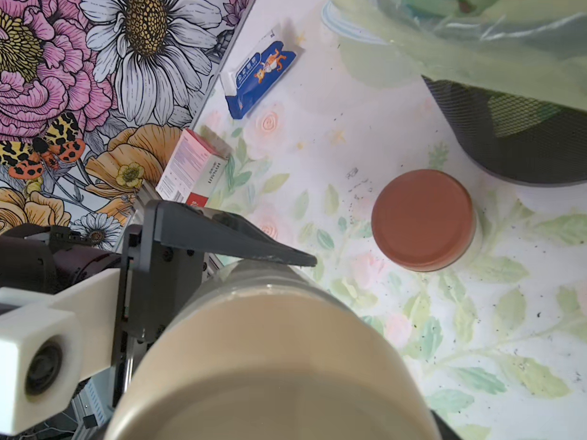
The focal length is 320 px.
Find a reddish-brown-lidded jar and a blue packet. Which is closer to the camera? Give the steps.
Reddish-brown-lidded jar: pixel (422, 219), depth: about 27.1 cm
Blue packet: pixel (258, 73), depth: about 51.5 cm
Comparison: 27.1 < 51.5
Closer: reddish-brown-lidded jar
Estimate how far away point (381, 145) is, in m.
0.419
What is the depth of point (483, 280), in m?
0.338
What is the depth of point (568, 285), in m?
0.299
